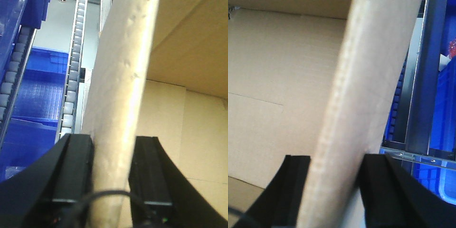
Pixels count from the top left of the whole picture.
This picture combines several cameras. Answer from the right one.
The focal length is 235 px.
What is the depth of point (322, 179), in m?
0.071
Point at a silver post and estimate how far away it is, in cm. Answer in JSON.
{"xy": [424, 85], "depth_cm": 44.2}
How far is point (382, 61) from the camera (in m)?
0.099
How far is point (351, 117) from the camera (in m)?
0.076
